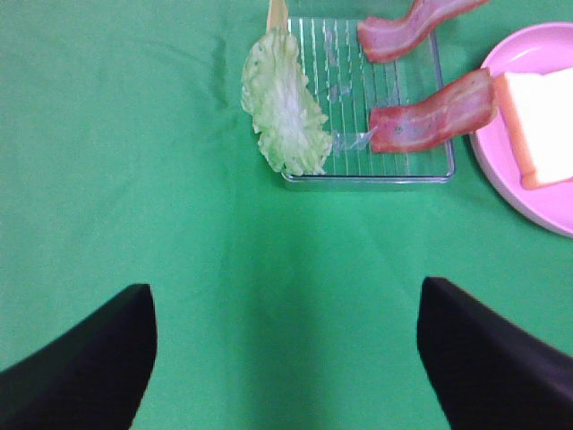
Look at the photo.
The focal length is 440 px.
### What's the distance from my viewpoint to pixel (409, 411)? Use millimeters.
Roughly 334 millimeters.

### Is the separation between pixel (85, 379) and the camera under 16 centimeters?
yep

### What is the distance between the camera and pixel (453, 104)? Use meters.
That's 0.34 meters.

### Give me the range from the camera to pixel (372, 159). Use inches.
Approximately 15 inches.

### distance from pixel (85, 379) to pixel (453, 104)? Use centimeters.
~32 centimeters

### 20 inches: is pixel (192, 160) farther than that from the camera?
nope

